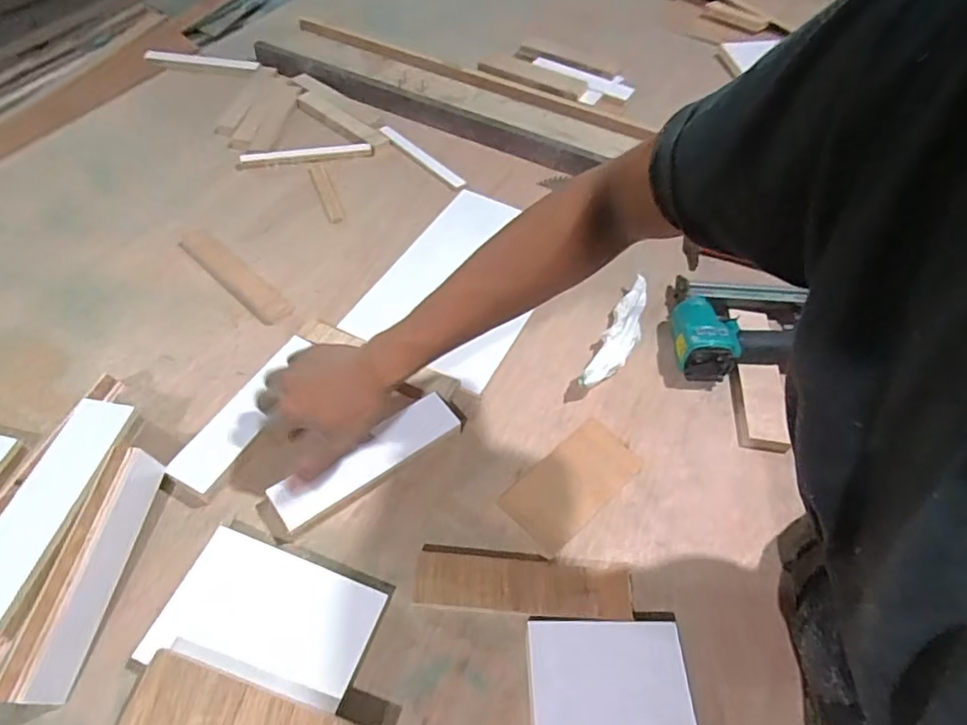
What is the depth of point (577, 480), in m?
0.600
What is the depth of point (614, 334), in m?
0.694
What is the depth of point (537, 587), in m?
0.517
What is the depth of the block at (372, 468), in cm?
59.5
